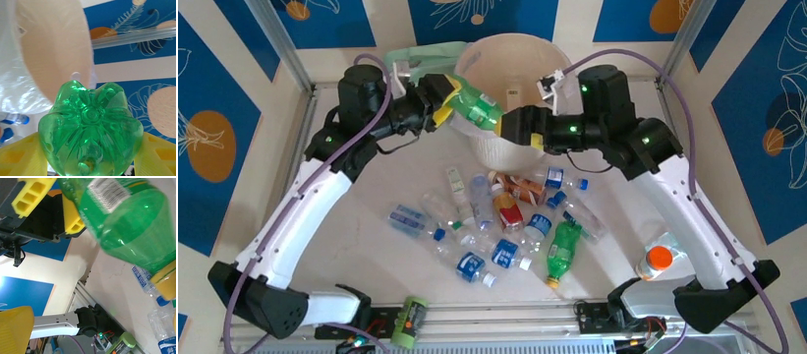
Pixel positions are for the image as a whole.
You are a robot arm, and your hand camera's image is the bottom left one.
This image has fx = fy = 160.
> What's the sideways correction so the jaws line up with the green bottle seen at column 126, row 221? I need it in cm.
Right 1.4 cm.
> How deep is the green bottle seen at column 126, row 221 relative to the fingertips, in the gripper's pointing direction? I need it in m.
0.028 m.
